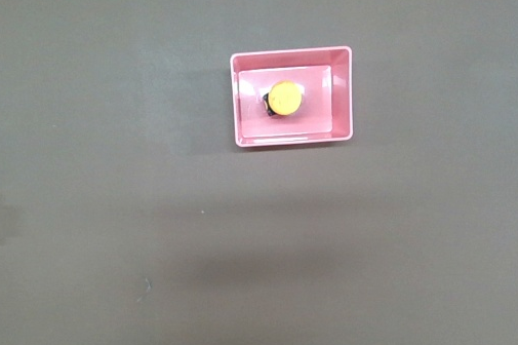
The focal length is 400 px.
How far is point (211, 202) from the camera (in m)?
0.576
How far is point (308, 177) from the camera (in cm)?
56.9
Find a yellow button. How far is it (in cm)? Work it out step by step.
Pixel: (284, 96)
Endpoints: (284, 81), (284, 115)
Apparent size = 115 − 81 = 34 px
Real size ≈ 3.8 cm
Distance from the camera = focal length × real size ÷ apparent size = 400 × 3.8 ÷ 34 = 44.7 cm
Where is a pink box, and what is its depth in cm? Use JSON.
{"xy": [321, 70], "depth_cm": 53.4}
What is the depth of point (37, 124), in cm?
55.2
